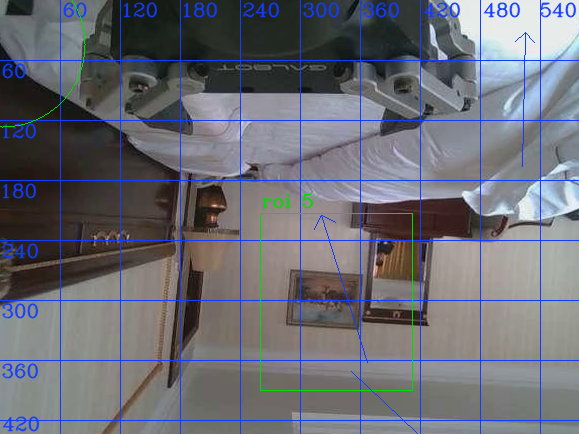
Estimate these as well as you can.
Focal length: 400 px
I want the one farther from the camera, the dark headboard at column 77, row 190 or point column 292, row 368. point column 292, row 368
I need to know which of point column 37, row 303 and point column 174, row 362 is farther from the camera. point column 174, row 362
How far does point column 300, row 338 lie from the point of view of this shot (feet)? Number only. 13.8
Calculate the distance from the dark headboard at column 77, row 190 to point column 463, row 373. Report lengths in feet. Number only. 14.4
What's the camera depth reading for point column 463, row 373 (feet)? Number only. 14.1
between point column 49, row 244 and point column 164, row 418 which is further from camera point column 164, row 418
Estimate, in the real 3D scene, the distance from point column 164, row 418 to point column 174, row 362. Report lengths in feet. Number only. 1.3
